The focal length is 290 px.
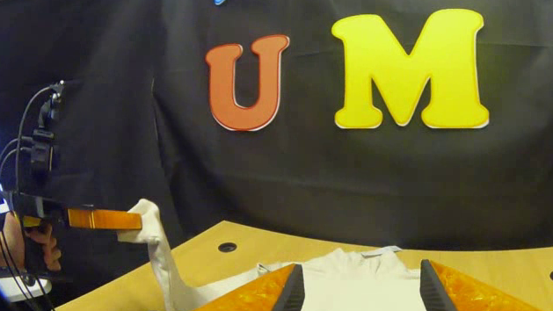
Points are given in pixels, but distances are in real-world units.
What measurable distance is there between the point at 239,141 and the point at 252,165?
96 mm

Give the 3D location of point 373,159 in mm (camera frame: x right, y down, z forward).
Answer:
(235, 12, 660)

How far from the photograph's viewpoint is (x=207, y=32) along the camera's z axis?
0.890 m

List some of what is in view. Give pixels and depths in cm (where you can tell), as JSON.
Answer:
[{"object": "sleeve", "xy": [157, 247]}, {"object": "table", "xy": [528, 273], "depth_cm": 38.8}]

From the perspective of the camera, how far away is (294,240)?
0.816m

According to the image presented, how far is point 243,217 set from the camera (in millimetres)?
958

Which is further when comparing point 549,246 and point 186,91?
point 186,91

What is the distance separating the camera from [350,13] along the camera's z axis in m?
0.619

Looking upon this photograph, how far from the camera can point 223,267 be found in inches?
27.74

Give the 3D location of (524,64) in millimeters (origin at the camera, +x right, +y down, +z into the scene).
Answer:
(530, -232, 410)

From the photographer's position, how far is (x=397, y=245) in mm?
674

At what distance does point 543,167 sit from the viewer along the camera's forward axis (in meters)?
0.426

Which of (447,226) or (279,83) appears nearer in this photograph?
(447,226)

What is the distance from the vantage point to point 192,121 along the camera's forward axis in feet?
3.244

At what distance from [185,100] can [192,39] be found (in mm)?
253

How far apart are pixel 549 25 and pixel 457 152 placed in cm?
43.7

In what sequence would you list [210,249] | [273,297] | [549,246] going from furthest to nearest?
[210,249], [549,246], [273,297]

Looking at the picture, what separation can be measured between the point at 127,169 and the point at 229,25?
2.290ft
